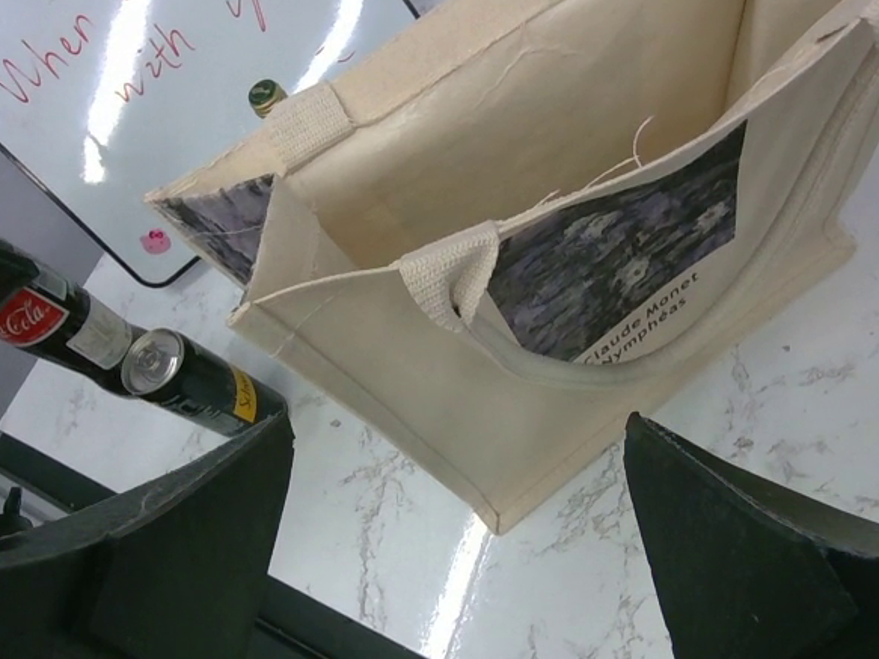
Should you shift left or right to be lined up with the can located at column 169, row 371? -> Left.
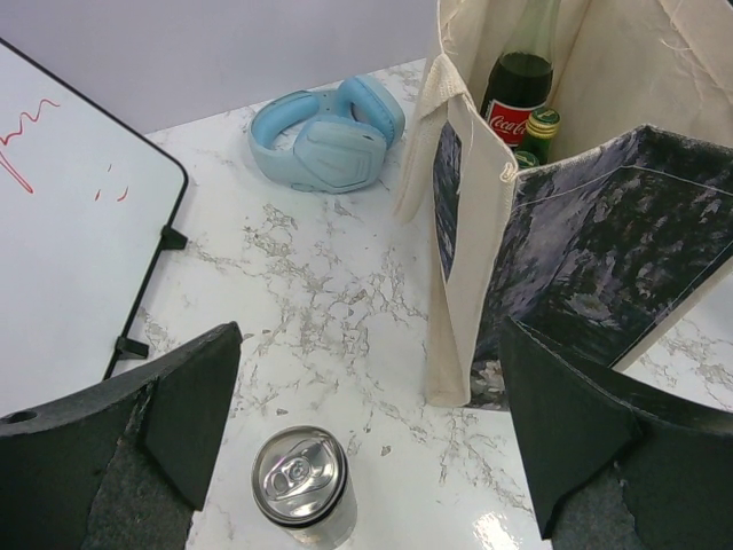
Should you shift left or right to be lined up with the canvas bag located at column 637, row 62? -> Right.
